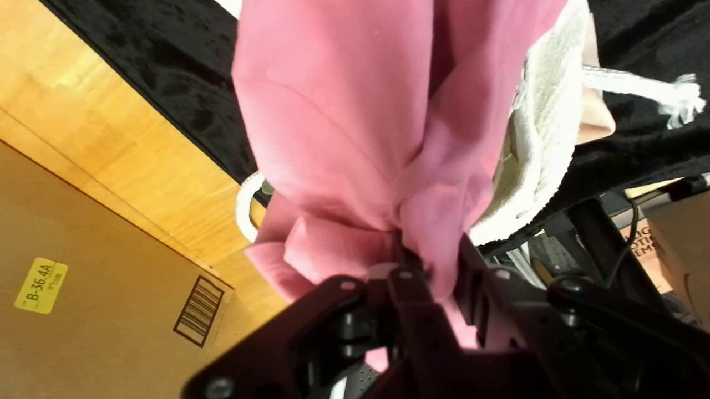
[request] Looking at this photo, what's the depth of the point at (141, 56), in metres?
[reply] ~0.332 m
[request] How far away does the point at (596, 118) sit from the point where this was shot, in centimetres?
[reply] ~28.6 cm
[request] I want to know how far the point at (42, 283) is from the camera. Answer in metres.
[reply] ~0.353 m
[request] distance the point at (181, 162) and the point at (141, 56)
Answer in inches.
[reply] ~4.1 in
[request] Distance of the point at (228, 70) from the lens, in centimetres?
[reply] ~33.4 cm
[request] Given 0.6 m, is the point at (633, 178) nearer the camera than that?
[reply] yes
